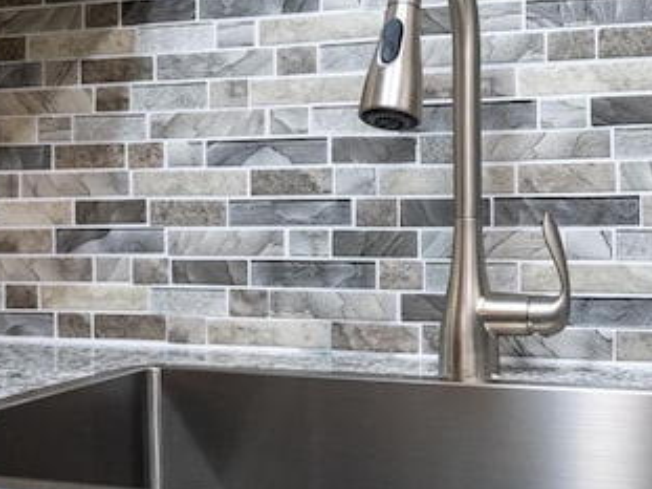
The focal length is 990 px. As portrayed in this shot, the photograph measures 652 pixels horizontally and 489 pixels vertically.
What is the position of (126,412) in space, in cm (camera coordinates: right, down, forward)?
(-21, 18, 109)

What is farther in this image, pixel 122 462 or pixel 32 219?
pixel 32 219

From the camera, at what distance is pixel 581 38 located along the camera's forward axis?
1.10m

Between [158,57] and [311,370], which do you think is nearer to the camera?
[311,370]

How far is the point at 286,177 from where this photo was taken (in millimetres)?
1243

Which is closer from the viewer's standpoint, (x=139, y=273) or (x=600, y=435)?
(x=600, y=435)

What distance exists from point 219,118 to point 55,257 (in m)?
0.30

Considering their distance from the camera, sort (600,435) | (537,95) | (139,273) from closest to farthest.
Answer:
1. (600,435)
2. (537,95)
3. (139,273)

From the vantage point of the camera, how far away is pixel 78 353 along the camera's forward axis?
1266 mm

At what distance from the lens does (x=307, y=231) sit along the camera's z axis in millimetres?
1233

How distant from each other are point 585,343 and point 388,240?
258 mm

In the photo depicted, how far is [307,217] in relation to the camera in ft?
4.04

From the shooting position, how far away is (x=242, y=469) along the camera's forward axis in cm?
107

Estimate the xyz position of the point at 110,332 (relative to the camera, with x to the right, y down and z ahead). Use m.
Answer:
(-0.29, 0.12, 1.34)

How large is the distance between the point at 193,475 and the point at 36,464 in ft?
0.62

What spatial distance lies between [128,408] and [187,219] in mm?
292

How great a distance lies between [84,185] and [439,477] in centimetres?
64

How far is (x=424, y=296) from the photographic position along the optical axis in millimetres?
1172

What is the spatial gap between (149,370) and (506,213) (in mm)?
439

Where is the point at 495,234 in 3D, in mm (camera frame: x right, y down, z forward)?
(196, -12, 1139)

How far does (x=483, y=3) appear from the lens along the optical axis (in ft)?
3.73

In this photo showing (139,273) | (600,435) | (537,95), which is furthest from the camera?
(139,273)

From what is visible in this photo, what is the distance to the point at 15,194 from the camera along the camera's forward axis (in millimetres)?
1389
